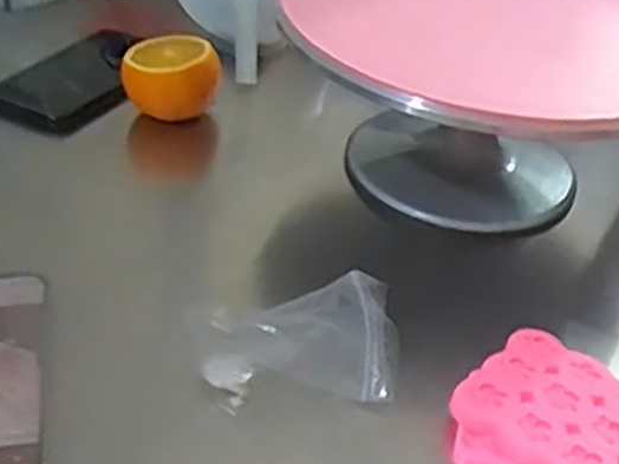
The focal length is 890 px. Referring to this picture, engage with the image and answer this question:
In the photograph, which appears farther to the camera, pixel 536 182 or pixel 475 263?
pixel 475 263

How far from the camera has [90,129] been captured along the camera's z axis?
72.5cm

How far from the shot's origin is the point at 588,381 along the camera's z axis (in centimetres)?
48.7

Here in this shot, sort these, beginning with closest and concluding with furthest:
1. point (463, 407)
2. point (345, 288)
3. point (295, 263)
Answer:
point (463, 407) → point (345, 288) → point (295, 263)

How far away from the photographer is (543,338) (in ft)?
1.69

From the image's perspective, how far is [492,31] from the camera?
2.186 feet

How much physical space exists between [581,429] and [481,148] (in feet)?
0.86

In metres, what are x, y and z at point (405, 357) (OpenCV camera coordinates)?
(0.085, 0.110, 0.775)

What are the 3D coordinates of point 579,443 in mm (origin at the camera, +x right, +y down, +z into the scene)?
(139, 109, 447)

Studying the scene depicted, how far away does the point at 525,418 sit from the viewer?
459 mm

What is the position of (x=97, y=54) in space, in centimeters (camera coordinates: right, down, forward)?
(-19.6, -16.4, 85.2)

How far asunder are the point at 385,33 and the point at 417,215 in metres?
0.13

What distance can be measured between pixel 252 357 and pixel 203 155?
13.68 inches

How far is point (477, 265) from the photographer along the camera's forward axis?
0.77 metres

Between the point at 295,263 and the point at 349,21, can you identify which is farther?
the point at 295,263

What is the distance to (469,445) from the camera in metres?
0.46

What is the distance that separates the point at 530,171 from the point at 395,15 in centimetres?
15.2

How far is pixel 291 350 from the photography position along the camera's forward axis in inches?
19.33

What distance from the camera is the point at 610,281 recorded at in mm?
788

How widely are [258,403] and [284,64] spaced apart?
1.229 ft

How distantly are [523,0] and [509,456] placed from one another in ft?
1.27

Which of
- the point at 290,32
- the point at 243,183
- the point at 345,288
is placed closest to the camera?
the point at 345,288
